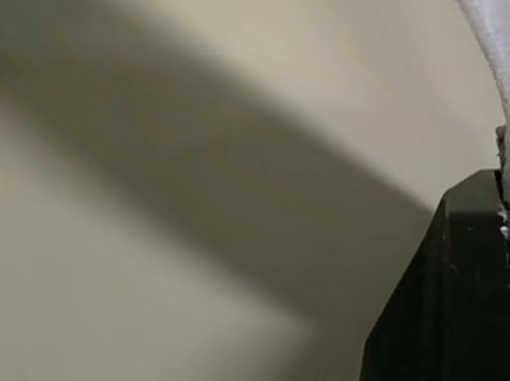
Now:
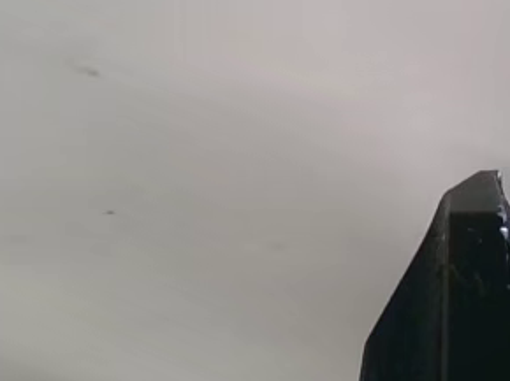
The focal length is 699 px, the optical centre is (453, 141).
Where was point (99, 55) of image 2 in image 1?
out of view
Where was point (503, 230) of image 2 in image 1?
on the gripper
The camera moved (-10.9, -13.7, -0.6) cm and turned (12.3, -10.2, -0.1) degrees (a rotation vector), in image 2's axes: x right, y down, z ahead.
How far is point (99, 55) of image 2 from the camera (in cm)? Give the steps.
Match in image 1: out of view, so can't triangulate
Depth by eye ≈ 19.0 cm
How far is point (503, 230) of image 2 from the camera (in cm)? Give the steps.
Match in image 1: it moves with the camera, so can't triangulate
Depth by eye ≈ 7.4 cm
